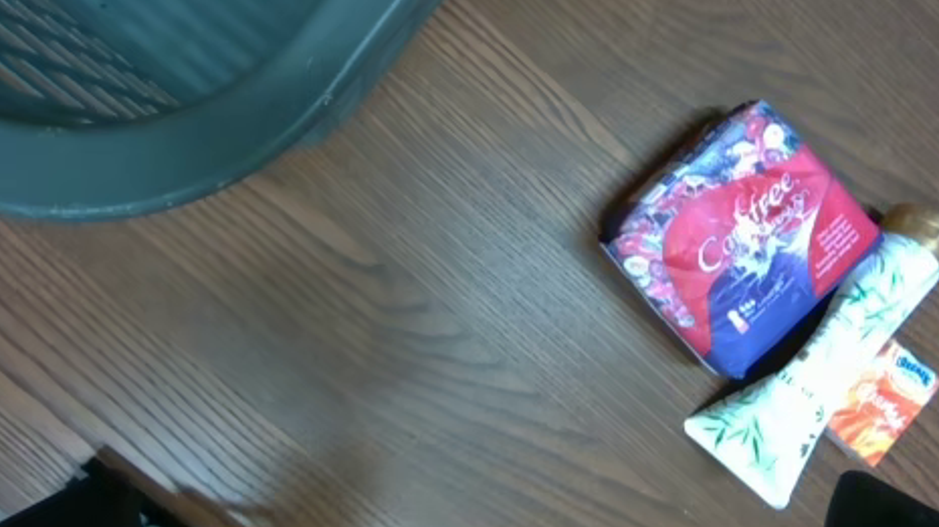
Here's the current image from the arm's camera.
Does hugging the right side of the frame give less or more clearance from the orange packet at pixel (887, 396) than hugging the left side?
less
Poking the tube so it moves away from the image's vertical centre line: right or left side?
left
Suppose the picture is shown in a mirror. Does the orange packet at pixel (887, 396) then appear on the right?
no
